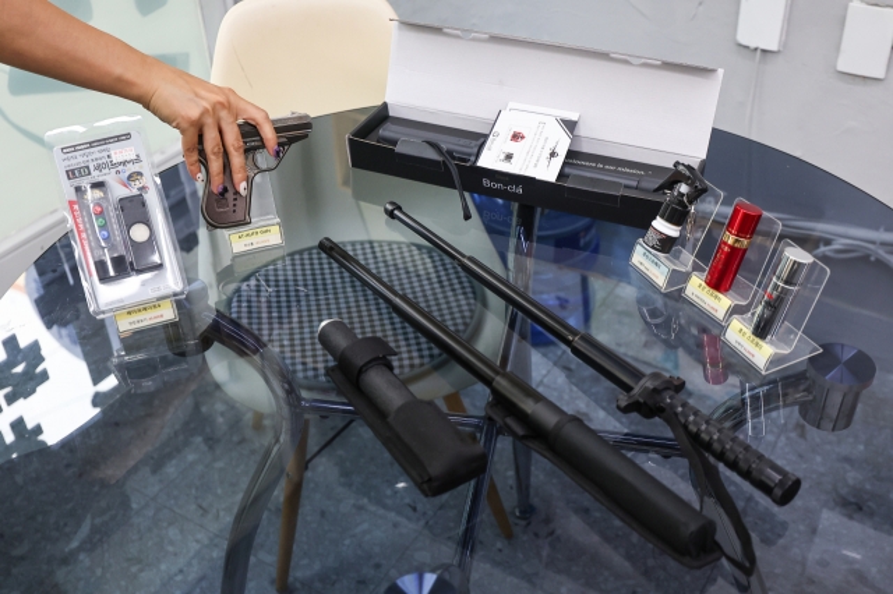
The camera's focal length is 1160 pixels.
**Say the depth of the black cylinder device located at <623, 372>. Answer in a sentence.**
The camera sees the black cylinder device located at <623, 372> at a depth of 4.2 ft.

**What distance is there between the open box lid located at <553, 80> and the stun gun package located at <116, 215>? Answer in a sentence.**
The Euclidean distance from the open box lid located at <553, 80> to the stun gun package located at <116, 215> measures 2.1 ft.

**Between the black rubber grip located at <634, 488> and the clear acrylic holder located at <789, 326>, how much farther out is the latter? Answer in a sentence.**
Taking the black rubber grip located at <634, 488> as the reference, the clear acrylic holder located at <789, 326> is farther away by 0.9 ft.

